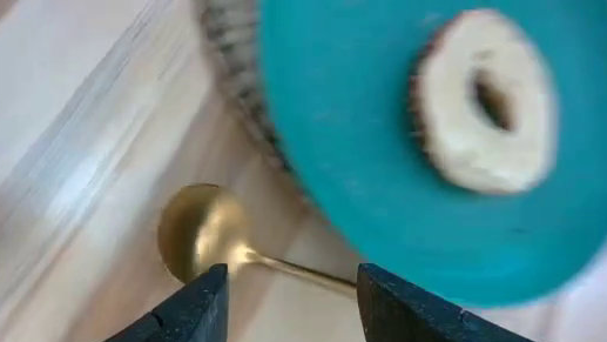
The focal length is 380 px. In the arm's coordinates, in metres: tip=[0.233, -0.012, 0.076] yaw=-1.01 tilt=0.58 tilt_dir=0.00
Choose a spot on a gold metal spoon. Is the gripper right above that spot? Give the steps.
Gold metal spoon: at (203, 233)
Going straight down, the gripper lands at: (226, 275)
Offset right in the picture ≈ -0.016 m
Offset up in the picture ≈ 0.018 m
Picture right, in the arm's axes = (cos(yaw), sin(yaw)) = (cos(-1.01), sin(-1.01)) = (0.532, -0.847)
Picture up, in the arm's axes = (-sin(yaw), cos(yaw)) = (0.847, 0.532)
Move = offset right · picture right + offset up · picture up = -0.016 · (0.532, -0.847) + 0.018 · (0.847, 0.532) = (0.007, 0.023) m
Goal = tip + move = (0.233, -0.012) + (0.007, 0.023) = (0.240, 0.011) m
Length of the move = √(0.007² + 0.023²) = 0.024 m
Lined up (within 0.02 m)? 0.024 ≥ 0.02, so no
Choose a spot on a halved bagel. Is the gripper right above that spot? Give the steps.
Halved bagel: at (483, 100)
Going straight down, the gripper lands at: (226, 275)
Offset right in the picture ≈ 0.136 m
Offset up in the picture ≈ 0.095 m
Picture right, in the arm's axes = (cos(yaw), sin(yaw)) = (cos(-1.01), sin(-1.01)) = (0.532, -0.847)
Picture up, in the arm's axes = (-sin(yaw), cos(yaw)) = (0.847, 0.532)
Move = offset right · picture right + offset up · picture up = 0.136 · (0.532, -0.847) + 0.095 · (0.847, 0.532) = (0.153, -0.065) m
Goal = tip + move = (0.233, -0.012) + (0.153, -0.065) = (0.386, -0.077) m
Length of the move = √(0.153² + (-0.065)²) = 0.166 m
Lined up (within 0.02 m)? 0.166 ≥ 0.02, so no
